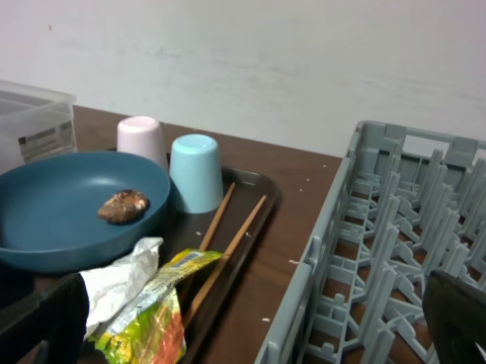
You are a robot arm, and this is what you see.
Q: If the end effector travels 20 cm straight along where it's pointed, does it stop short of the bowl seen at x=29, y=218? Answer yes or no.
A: yes
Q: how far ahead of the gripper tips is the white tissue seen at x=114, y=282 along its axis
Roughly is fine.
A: approximately 13 cm
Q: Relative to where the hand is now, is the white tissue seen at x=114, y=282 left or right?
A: left
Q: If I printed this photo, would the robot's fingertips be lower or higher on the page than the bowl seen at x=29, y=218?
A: lower
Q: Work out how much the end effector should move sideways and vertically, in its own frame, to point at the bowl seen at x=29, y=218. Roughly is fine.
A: 26 cm to the left; 13 cm down
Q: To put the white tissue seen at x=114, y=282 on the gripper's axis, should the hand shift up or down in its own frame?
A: down
